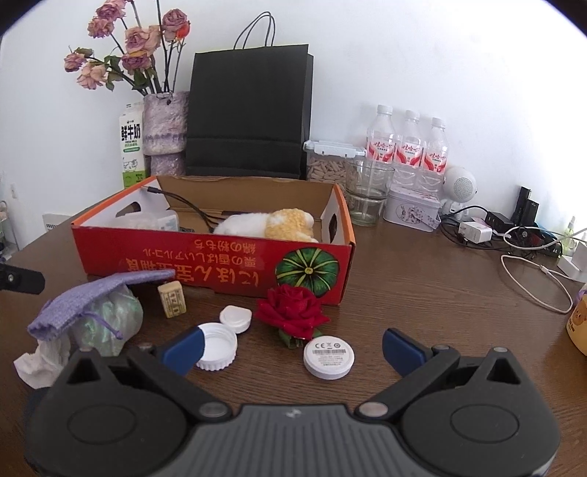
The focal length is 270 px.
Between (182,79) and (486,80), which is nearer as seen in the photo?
(486,80)

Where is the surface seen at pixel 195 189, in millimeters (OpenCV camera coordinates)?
(-178, -136, 455)

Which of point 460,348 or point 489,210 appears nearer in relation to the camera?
point 460,348

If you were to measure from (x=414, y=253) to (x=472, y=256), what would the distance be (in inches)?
5.21

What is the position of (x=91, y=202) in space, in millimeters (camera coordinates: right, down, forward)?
(-763, -235, 792)

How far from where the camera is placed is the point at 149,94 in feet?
1.51

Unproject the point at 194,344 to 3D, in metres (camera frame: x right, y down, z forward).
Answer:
(-0.044, 0.035, 0.111)

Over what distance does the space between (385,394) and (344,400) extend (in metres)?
0.14

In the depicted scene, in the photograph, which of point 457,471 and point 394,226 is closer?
point 457,471

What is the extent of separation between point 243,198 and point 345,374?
1.150 ft

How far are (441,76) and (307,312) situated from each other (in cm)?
61.0

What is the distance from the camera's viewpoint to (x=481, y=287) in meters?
0.33

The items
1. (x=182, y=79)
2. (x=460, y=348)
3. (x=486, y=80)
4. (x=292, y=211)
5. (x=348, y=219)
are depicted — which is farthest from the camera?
(x=182, y=79)

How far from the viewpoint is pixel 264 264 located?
0.26 metres

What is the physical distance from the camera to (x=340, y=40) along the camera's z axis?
17.72 inches

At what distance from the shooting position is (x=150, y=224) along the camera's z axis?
28.1 cm

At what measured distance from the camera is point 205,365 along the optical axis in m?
0.19

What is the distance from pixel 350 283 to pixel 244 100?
0.41 meters

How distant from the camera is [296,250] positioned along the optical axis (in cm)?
24.5

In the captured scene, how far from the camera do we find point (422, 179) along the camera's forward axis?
532 millimetres

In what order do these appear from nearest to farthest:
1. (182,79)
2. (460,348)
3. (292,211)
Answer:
(460,348) < (292,211) < (182,79)

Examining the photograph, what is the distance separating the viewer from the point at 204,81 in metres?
0.46

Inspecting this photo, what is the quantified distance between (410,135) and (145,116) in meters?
0.60
